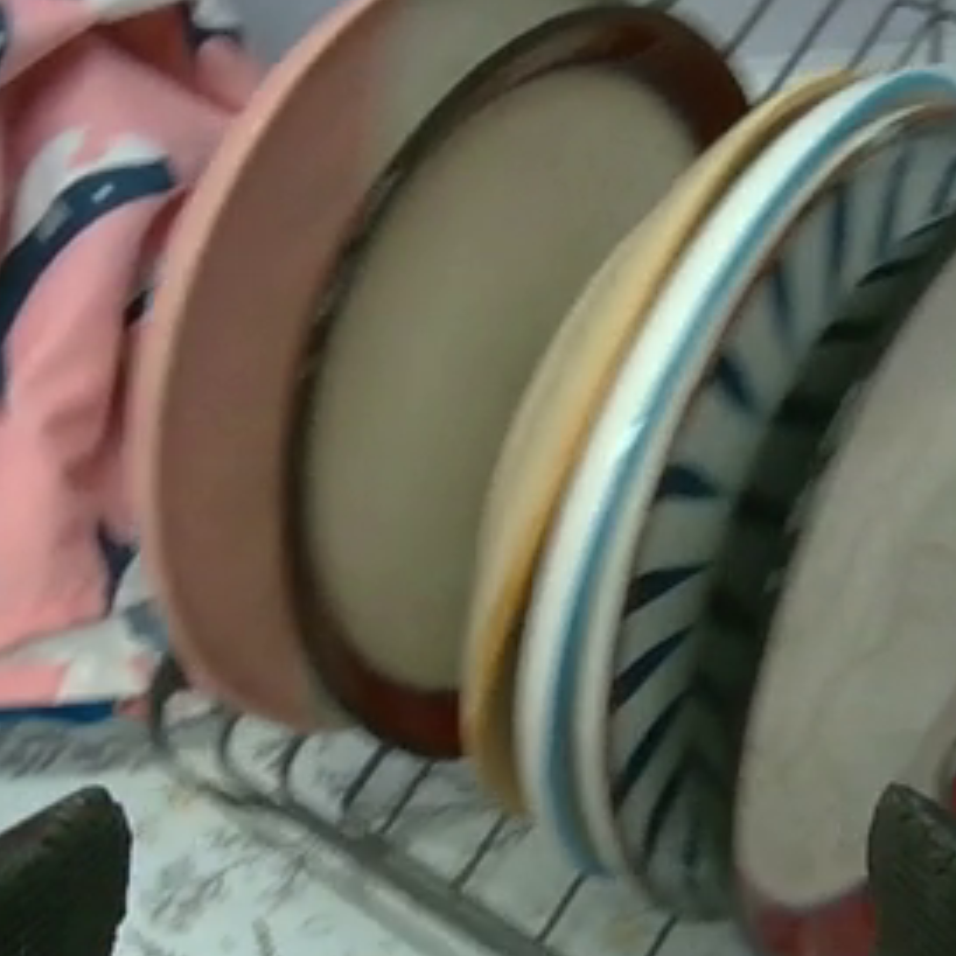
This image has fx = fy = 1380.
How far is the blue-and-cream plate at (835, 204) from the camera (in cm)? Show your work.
Physical size ≈ 17.6 cm
Opposite edges: (585, 868), (887, 79)
Apparent size = √((887 - 585)² + (868 - 79)²) = 845 px
Distance = focal length · physical size / apparent size = 1380 · 17.6 / 845 = 28.7 cm
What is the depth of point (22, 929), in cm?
11.8
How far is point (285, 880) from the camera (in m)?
0.436
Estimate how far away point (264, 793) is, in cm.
44.9
